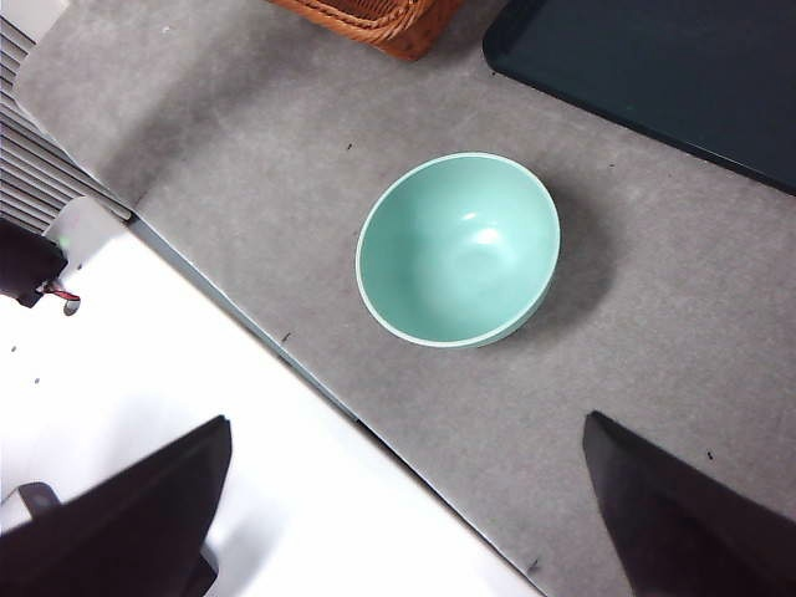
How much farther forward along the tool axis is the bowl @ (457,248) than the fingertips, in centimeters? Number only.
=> 25.2
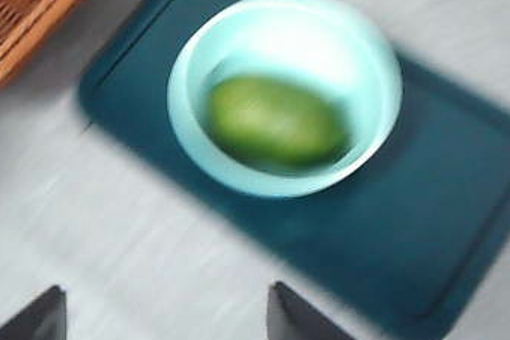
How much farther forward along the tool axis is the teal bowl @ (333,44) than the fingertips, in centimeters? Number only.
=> 28.5
